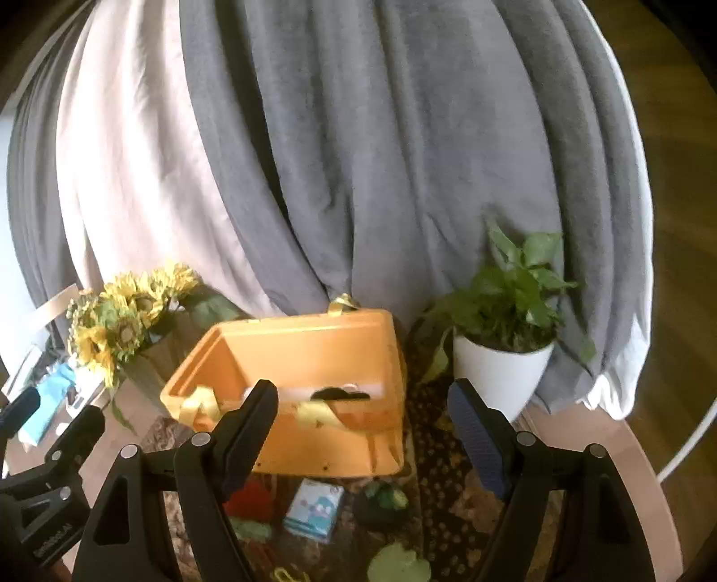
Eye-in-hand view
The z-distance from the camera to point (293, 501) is 256 mm.
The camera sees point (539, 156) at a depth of 245 mm.
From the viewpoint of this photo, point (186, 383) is 305 mm away.
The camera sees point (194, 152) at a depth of 384 mm.
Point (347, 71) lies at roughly 246 mm from the camera.
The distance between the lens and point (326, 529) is 224 mm.
